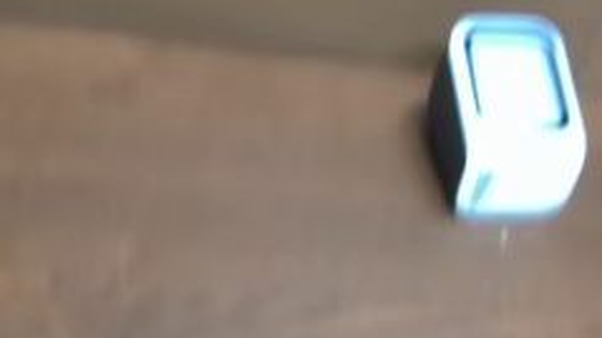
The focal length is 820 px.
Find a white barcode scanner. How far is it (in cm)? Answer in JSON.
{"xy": [502, 102], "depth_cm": 56.8}
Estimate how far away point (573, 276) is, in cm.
57.2
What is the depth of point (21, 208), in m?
0.547
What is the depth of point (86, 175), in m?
0.574
